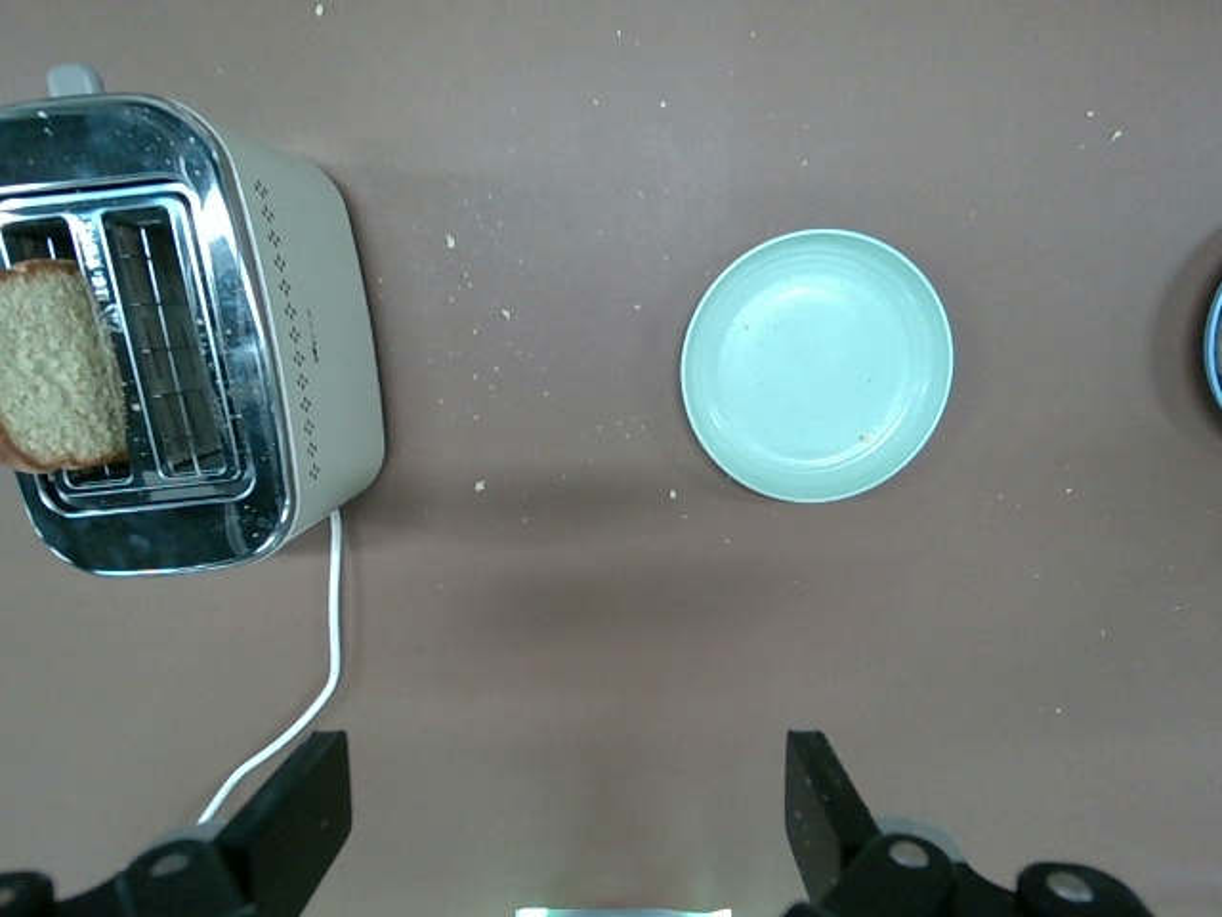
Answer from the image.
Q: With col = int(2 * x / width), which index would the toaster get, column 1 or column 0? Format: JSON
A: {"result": "column 0"}
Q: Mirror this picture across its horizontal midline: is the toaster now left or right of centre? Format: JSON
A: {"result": "left"}
